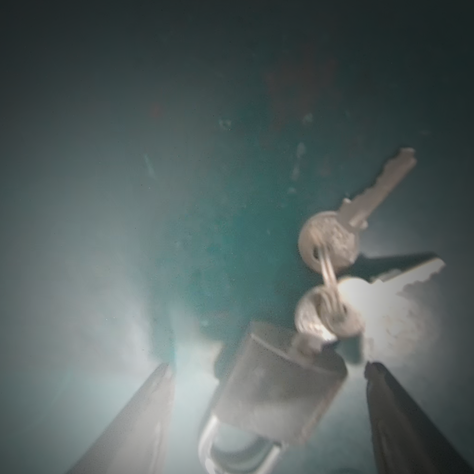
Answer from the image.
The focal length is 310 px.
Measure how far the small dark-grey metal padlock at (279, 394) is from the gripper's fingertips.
0.5 cm

